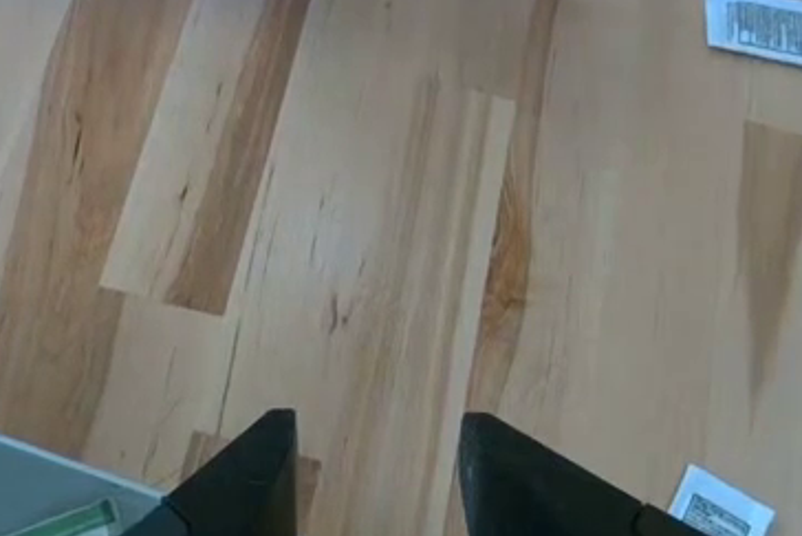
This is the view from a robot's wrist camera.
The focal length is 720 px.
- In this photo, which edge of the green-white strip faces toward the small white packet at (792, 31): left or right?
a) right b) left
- a) right
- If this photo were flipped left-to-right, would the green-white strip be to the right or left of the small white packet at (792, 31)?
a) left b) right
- b) right
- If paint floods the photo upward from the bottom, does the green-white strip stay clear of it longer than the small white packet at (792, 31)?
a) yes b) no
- b) no
